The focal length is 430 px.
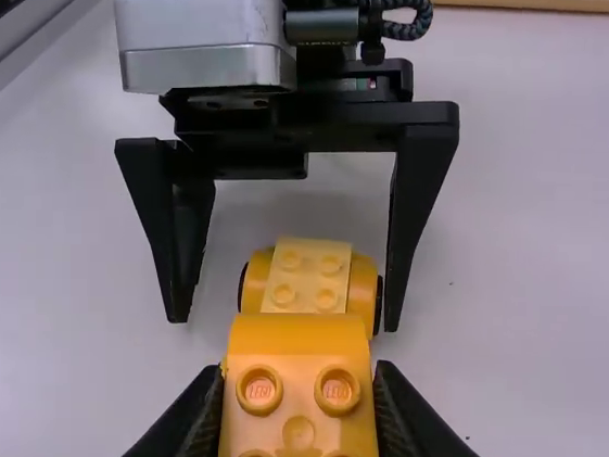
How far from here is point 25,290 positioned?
21.1cm

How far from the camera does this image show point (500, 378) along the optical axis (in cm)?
17.6

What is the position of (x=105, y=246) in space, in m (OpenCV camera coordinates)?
(-0.108, 0.010, 0.228)

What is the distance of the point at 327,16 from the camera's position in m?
0.107

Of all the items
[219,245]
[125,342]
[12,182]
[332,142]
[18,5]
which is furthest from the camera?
[18,5]

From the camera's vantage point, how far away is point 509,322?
0.631ft

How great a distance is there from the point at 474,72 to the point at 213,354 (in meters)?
0.280

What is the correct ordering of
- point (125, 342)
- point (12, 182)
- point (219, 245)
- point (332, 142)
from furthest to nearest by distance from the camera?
point (12, 182) → point (219, 245) → point (125, 342) → point (332, 142)

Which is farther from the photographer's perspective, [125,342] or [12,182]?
[12,182]

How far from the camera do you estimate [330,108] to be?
5.98 inches

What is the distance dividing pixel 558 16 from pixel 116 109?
38.4 cm

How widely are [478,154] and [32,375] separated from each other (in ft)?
0.872

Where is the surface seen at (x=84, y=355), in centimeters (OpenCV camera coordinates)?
(-9.9, 5.7, 18.8)

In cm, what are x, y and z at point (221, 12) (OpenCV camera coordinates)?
(-1.9, -5.1, 9.9)

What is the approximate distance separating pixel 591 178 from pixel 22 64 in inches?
16.97

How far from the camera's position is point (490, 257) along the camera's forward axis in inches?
8.48

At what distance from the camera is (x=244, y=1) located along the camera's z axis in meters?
0.098

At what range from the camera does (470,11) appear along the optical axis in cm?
39.2

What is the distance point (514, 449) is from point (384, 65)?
151mm

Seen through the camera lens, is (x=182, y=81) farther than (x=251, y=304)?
No

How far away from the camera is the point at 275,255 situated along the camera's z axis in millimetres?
172

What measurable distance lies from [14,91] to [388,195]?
0.305 meters

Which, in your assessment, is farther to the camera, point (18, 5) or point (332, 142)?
point (18, 5)
